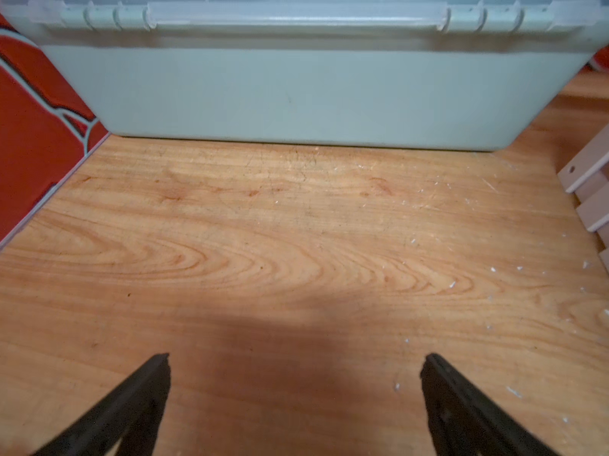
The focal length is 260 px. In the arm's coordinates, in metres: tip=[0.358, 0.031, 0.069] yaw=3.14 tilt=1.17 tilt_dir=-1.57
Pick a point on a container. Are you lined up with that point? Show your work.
Container: at (392, 73)
Spot straight below the gripper: (293, 391)
Error right in the picture ~ 0.076 m
Error up in the picture ~ 0.174 m
Picture right, in the arm's axes = (cos(yaw), sin(yaw)) = (cos(3.14), sin(3.14)) = (-1.000, 0.002)
Picture up, in the arm's axes = (-sin(yaw), cos(yaw)) = (-0.002, -1.000)
Move = error right * picture right + error up * picture up = 0.076 * (-1.000, 0.002) + 0.174 * (-0.002, -1.000) = (-0.076, -0.174) m
New position = tip + move = (0.358, 0.031) + (-0.076, -0.174) = (0.282, -0.143) m
Distance to move = sqrt((-0.076)**2 + (-0.174)**2) = 0.190 m
Lined up (within 0.02 m)? 0.190 >= 0.02, so no
